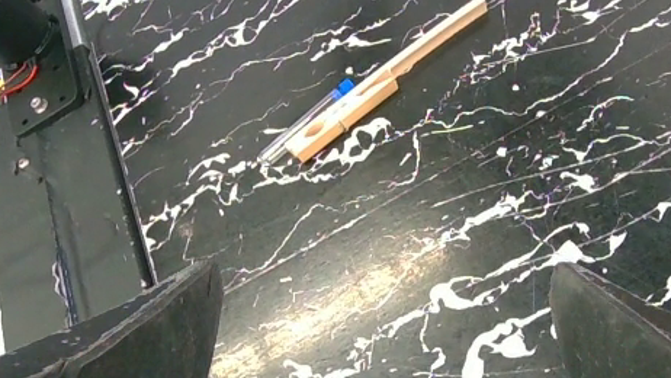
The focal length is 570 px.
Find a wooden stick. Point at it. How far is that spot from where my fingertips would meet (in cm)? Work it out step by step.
Where the fingertips would meet: pixel (383, 275), depth ~ 14.9 cm
Wooden stick: pixel (371, 93), depth ~ 40.2 cm
Ahead = object depth - fingertip depth = 40.2 - 14.9 = 25.3 cm
Right of the fingertips ~ -1.2 cm
Down from the fingertips ~ -9.5 cm
Distance = sqrt(ahead**2 + right**2 + down**2) = sqrt(25.3**2 + (-1.2)**2 + (-9.5)**2) = 27.1 cm
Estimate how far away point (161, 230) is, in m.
0.42
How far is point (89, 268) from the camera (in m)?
0.43
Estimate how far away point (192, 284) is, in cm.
12.9
